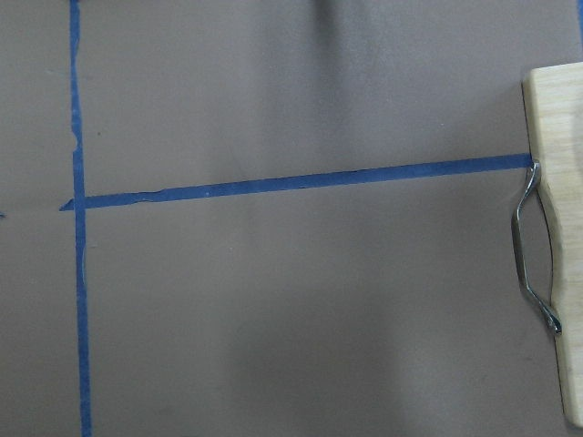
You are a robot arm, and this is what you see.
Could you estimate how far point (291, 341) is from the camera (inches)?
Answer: 12.6
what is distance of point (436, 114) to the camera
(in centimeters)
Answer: 31.2
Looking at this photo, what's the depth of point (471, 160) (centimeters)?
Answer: 30.6
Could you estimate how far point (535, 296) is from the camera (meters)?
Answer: 0.291
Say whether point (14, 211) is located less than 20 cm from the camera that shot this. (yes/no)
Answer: No.
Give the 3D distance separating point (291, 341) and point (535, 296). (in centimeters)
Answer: 17.6
